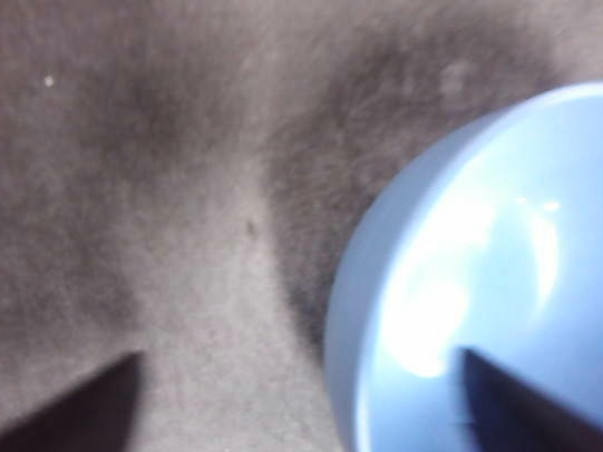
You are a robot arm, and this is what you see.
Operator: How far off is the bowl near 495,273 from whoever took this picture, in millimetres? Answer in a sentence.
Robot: The bowl near 495,273 sits 174 millimetres from the camera.
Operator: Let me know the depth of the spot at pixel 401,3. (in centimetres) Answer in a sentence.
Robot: The distance between the lens and the spot at pixel 401,3 is 16.0 centimetres.
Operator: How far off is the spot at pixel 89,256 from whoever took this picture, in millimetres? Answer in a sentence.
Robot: From the viewpoint of this photo, the spot at pixel 89,256 is 133 millimetres away.
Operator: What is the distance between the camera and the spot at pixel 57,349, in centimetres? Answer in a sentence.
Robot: The spot at pixel 57,349 has a depth from the camera of 13.2 centimetres.
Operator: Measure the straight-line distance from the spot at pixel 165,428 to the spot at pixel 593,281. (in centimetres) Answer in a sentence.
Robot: The straight-line distance between the spot at pixel 165,428 and the spot at pixel 593,281 is 14.9 centimetres.
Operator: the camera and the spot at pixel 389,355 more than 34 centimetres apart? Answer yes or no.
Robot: No.
